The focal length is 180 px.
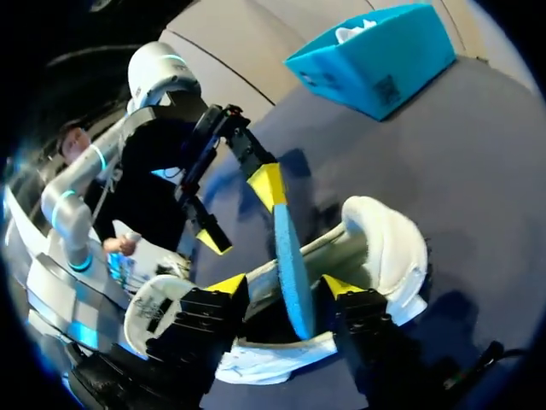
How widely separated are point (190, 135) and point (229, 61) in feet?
4.734

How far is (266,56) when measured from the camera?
1.103 meters

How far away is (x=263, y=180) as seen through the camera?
0.482ft

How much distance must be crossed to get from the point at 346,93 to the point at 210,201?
60.4 centimetres

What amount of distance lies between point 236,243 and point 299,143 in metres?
0.256

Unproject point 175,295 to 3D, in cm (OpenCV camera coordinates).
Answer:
(-8.7, 6.8, 11.2)

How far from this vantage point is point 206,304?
6.6cm

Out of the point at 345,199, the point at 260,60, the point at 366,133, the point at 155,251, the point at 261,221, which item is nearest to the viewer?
the point at 345,199

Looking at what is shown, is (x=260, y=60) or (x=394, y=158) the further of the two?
(x=260, y=60)

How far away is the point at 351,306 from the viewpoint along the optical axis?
0.070 m

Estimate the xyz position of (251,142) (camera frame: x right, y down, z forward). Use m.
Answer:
(-0.030, -0.061, 0.153)

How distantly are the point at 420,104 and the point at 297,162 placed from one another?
262 millimetres

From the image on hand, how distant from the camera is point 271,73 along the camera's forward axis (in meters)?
1.201

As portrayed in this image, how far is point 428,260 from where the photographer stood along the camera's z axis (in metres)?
0.123

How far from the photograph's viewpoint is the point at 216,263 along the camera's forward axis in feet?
1.297

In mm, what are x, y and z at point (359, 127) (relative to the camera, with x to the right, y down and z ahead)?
(129, -142, 268)

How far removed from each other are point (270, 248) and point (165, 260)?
2486 mm

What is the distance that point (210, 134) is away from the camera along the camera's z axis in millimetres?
158

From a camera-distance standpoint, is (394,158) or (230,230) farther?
(230,230)

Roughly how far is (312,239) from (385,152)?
0.158m

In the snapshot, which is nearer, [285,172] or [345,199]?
[345,199]

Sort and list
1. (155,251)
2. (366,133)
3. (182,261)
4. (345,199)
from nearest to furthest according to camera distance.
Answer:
1. (345,199)
2. (366,133)
3. (155,251)
4. (182,261)

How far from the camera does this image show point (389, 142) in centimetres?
21.2
